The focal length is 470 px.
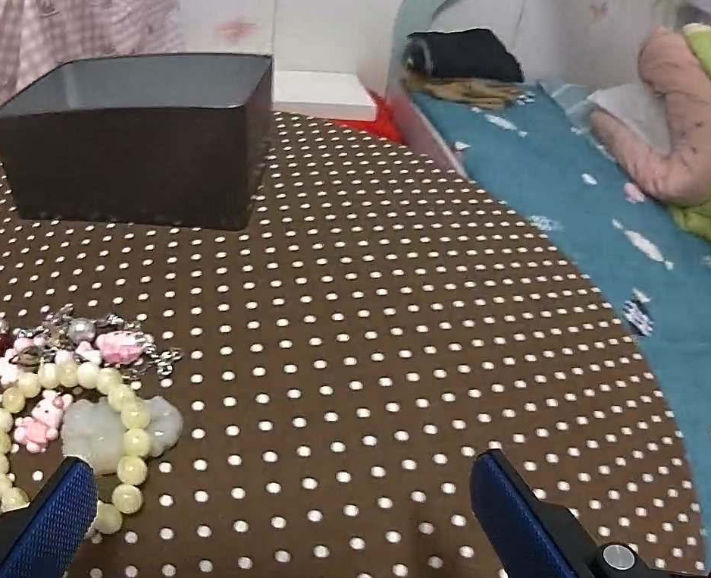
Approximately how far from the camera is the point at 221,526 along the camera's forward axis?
12.8cm

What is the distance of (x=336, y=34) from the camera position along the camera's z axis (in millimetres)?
1349

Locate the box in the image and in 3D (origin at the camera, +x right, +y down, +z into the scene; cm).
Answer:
[136,148], at (-10.1, -6.9, 19.8)

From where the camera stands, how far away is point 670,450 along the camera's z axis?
174mm

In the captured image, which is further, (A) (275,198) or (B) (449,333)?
(A) (275,198)

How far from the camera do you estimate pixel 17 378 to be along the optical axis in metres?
0.144

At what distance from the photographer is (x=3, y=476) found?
115 millimetres

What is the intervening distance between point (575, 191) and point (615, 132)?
1.354 feet

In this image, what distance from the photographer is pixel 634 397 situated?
19.4cm

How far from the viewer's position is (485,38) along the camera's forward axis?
1248mm

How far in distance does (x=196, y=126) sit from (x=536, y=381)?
186 mm

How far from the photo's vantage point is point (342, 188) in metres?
0.277

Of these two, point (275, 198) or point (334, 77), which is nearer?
point (275, 198)

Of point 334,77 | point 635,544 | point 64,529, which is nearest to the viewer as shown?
point 64,529

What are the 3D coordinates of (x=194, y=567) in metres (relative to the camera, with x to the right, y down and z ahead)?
(-0.046, 0.083, 0.116)

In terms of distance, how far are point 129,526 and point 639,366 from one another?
0.240 metres

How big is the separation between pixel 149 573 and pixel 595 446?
0.175m

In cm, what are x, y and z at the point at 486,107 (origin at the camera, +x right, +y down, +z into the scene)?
(39.2, -52.6, 125.8)

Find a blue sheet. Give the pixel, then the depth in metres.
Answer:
(666,254), 0.893 metres
